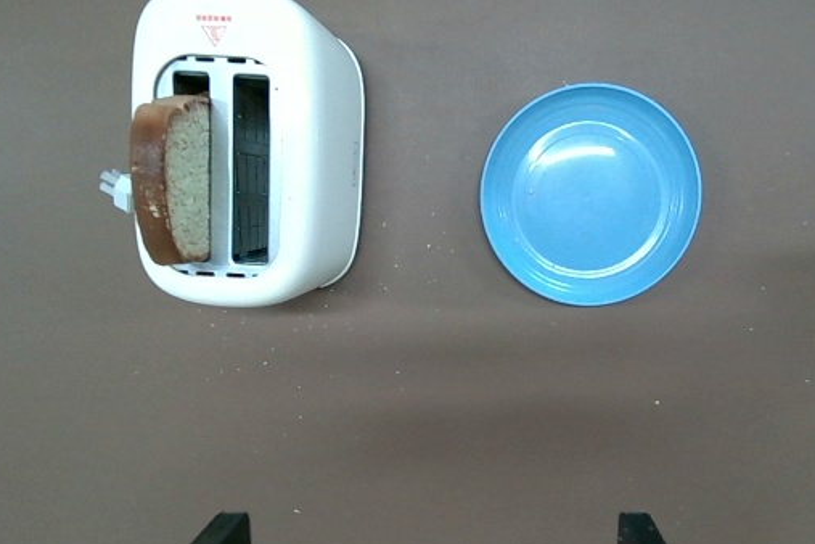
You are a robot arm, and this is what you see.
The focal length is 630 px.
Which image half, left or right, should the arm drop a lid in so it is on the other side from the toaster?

right

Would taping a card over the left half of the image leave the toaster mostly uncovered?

no

